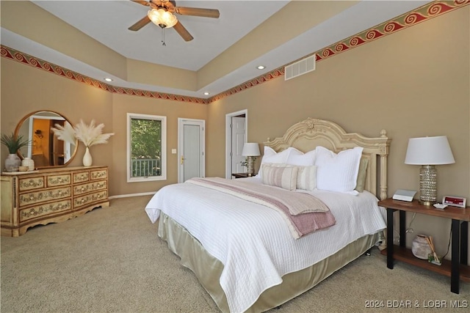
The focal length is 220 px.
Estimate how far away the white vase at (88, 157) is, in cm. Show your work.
Edges: (87, 146), (87, 166)
Actual size: about 40.2 cm
Size in pixels = 166 - 146 = 20 px
Depth = focal length * actual size / size in pixels = 220 * 40.2 / 20 = 442.2 cm
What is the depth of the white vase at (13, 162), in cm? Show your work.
Edges: (12, 153), (12, 172)
Actual size: about 27.2 cm
Size in pixels = 172 - 153 = 19 px
Depth = focal length * actual size / size in pixels = 220 * 27.2 / 19 = 314.9 cm
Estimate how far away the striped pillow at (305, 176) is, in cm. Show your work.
Edges: (306, 165), (306, 190)
Actual size: about 31.3 cm
Size in pixels = 190 - 165 = 25 px
Depth = focal length * actual size / size in pixels = 220 * 31.3 / 25 = 275.4 cm
